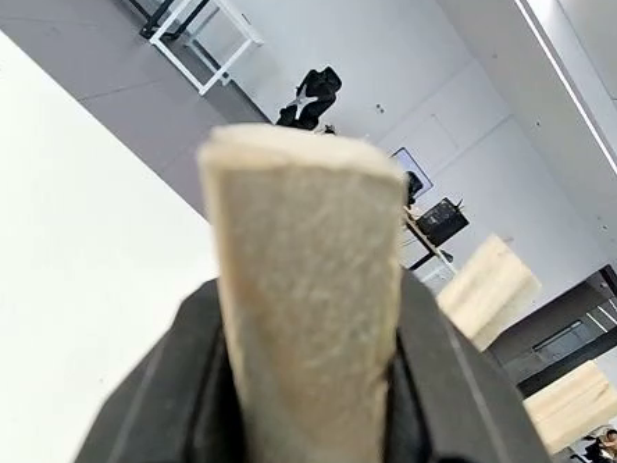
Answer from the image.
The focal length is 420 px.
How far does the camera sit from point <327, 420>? The camera is 6.2cm from point <327, 420>.
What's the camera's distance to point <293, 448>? Roughly 6.4cm from the viewpoint.
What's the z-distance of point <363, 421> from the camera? Roughly 6.3cm from the viewpoint.
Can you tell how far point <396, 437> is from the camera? Approximately 5.9cm.
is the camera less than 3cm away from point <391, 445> No
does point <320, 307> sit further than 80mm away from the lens No
